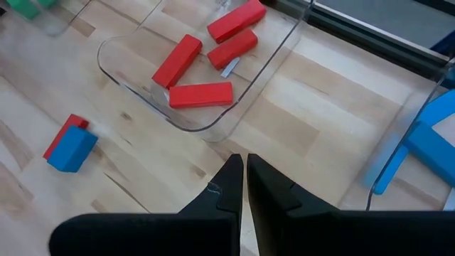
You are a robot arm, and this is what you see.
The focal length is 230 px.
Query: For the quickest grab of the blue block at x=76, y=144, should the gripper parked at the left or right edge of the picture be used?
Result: left
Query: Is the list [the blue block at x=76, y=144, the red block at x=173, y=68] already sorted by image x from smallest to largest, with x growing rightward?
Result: yes
